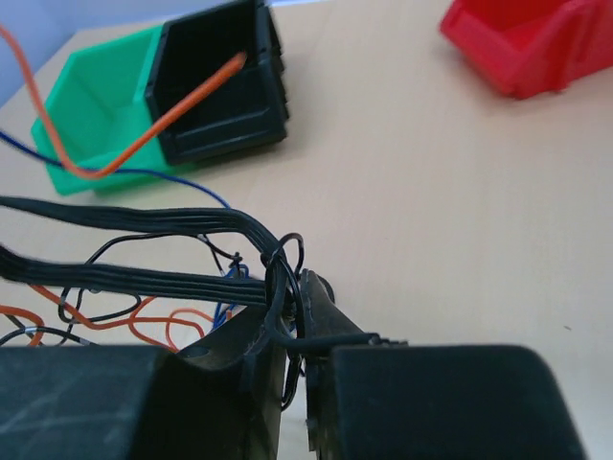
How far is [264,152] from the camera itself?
37.6 cm

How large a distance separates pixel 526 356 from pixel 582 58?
1.187 ft

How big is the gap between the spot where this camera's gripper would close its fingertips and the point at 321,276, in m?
0.135

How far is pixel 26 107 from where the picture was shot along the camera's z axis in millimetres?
569

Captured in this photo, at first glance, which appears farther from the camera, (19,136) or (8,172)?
(19,136)

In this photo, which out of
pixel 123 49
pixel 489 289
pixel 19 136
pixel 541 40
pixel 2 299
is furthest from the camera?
pixel 19 136

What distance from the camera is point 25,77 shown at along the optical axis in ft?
2.091

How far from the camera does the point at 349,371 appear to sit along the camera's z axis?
3.3 centimetres

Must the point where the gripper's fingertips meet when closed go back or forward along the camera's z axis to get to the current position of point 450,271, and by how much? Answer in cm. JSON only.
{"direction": "forward", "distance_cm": 11.1}

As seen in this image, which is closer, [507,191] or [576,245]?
[576,245]

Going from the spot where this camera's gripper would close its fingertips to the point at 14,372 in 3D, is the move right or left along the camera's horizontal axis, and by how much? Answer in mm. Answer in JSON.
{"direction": "left", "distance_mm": 21}

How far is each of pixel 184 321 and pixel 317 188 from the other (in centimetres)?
15.5

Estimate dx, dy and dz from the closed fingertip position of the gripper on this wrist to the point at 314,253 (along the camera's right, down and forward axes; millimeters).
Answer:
(10, -3, 147)

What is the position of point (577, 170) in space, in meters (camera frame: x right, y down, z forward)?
(0.201, -0.047, 0.279)

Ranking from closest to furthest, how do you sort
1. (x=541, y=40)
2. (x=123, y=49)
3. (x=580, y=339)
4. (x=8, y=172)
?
(x=580, y=339)
(x=541, y=40)
(x=123, y=49)
(x=8, y=172)

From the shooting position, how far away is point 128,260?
1.120ft

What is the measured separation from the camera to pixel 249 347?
77 mm

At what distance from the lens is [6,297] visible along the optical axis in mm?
353

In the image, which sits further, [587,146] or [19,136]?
[19,136]

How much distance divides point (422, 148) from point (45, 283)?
29.3 centimetres

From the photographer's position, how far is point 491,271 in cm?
25.3

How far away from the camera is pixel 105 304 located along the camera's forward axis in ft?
1.047

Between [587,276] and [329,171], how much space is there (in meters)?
0.207

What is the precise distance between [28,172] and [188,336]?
0.352 metres

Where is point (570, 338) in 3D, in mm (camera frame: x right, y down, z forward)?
(153, 62, 219)

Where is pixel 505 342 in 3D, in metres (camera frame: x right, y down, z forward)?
(0.119, 0.066, 0.227)

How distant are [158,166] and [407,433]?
1.221 ft
